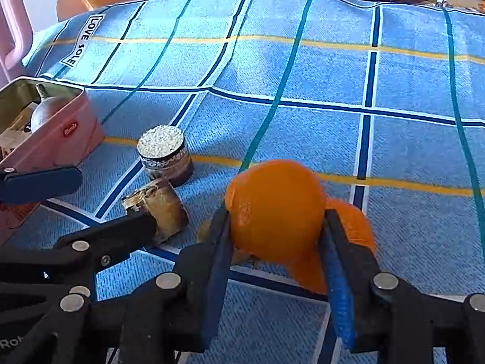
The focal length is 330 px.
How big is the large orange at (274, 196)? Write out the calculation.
Real size ≈ 3.6 cm
Opposite edges: (267, 161), (288, 261)
Size in pixels = sqrt((288 - 267)^2 + (261 - 161)^2) = 102 px
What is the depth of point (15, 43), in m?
0.360
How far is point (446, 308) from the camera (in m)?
0.064
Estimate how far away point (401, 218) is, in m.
0.173
